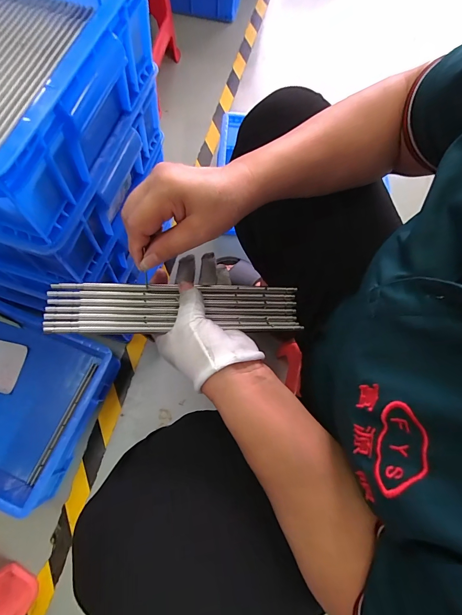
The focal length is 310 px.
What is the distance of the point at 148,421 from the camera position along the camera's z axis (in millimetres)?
636

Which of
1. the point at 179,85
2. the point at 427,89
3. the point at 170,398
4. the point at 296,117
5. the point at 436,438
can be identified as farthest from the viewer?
the point at 179,85

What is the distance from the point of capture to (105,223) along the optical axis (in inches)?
16.25

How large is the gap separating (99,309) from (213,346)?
0.117 metres

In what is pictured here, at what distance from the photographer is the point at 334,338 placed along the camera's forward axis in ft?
1.011

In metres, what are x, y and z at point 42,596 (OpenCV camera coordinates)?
(-0.335, 0.509, 0.514)

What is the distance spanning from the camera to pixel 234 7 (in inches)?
42.09

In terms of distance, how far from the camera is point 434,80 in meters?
0.279

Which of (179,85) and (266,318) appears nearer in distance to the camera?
(266,318)

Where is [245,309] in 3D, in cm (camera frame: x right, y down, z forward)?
(1.3, 0.2, 33.7)

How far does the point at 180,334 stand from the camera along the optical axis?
0.268 meters

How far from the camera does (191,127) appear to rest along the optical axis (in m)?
0.950

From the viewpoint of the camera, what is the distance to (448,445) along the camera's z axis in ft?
0.510

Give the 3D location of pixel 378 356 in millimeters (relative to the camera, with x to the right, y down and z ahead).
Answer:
(94, 32, 213)

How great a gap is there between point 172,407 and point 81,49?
0.591 m

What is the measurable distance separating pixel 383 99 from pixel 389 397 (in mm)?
280

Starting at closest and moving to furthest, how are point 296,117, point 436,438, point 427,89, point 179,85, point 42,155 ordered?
point 436,438, point 42,155, point 427,89, point 296,117, point 179,85

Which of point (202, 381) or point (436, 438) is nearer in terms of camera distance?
point (436, 438)

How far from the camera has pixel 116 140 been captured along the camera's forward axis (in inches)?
14.37

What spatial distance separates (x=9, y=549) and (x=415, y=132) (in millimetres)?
861

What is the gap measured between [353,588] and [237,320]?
0.738 ft

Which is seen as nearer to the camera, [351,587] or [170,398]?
[351,587]

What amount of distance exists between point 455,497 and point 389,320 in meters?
0.103
